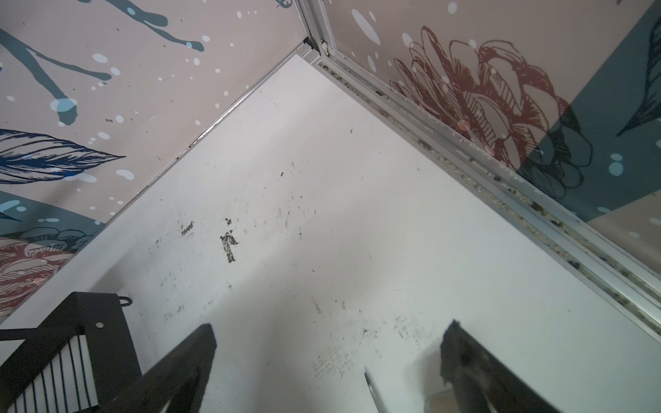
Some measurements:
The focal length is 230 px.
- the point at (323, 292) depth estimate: 28.1 cm
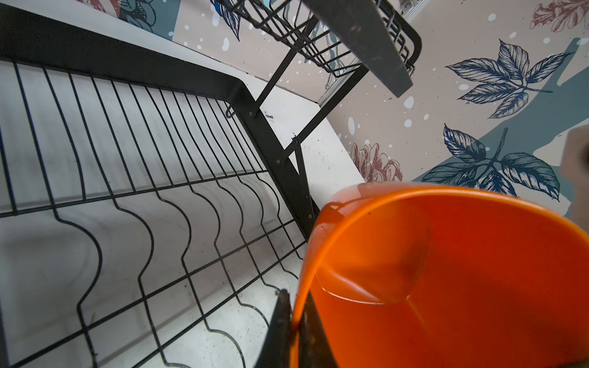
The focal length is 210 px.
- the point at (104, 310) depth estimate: 15.0 cm
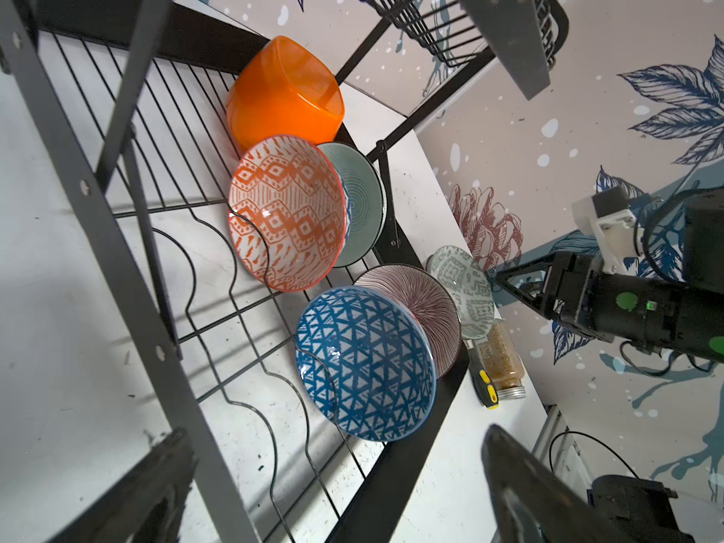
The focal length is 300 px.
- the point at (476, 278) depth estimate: 45.6 cm
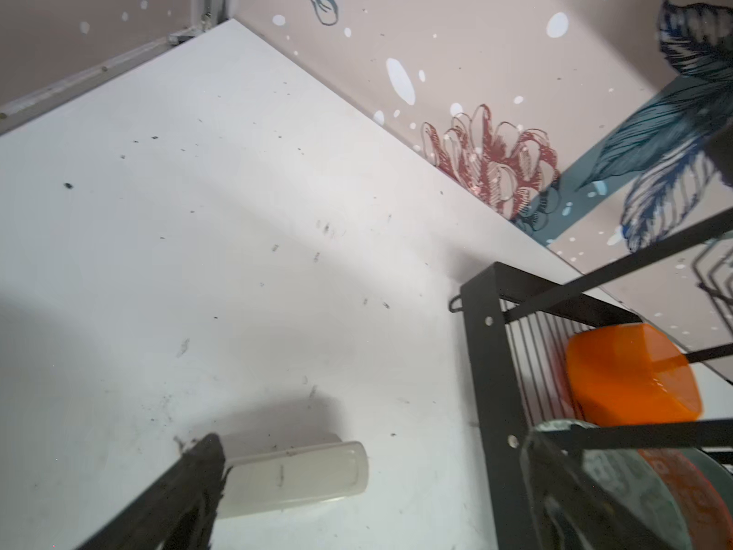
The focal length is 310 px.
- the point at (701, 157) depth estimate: 41.0 cm
